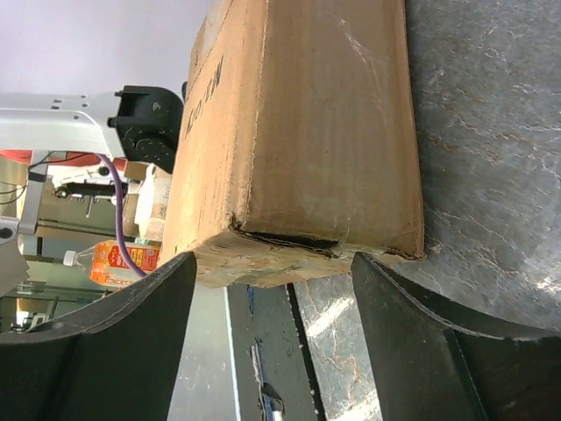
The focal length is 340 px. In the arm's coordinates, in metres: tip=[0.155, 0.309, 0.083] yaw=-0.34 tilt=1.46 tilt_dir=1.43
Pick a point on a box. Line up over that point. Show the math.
Box: pixel (296, 177)
Where the gripper would land: (274, 259)
Gap right in the image: about 0.029 m
Gap up in the image: about 0.024 m
Image right, in the arm's axes = (cos(yaw), sin(yaw)) = (cos(-0.34), sin(-0.34)) = (0.943, -0.333)
Image up, in the arm's axes = (-sin(yaw), cos(yaw)) = (0.333, 0.943)
Move = gap right * image right + gap up * image up = 0.029 * (0.943, -0.333) + 0.024 * (0.333, 0.943) = (0.035, 0.013) m
Target = tip + move = (0.155, 0.309) + (0.035, 0.013) = (0.190, 0.322) m
Length of the move = sqrt(0.035^2 + 0.013^2) = 0.037 m
Lined up before the move (within 0.02 m)? 0.037 >= 0.02, so no
